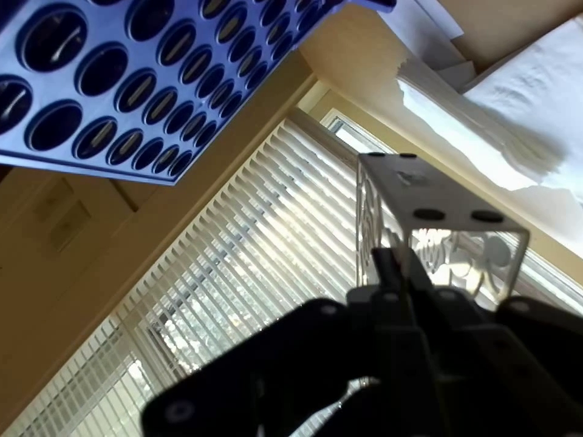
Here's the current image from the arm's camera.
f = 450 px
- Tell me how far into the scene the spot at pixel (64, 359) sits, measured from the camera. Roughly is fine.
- 89 cm
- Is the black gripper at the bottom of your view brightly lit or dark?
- Dark
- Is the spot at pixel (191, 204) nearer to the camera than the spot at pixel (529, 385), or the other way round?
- the spot at pixel (529, 385)
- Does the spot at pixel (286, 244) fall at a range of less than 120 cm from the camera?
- yes
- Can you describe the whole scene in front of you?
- A black gripper reaches up from the bottom, near a metal object with cut-out openwork sides. A blue piece full of round holes is at the upper left, and folded white sheets lie at the right. Behind them is a bright window covered by slatted blinds, with the view tilted at an angle.
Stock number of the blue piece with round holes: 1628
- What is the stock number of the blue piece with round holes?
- The blue piece's stock number is 1628.
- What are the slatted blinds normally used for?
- Controlling light and privacy
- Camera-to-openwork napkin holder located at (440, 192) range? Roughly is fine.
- 18 cm
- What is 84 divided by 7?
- It is 12
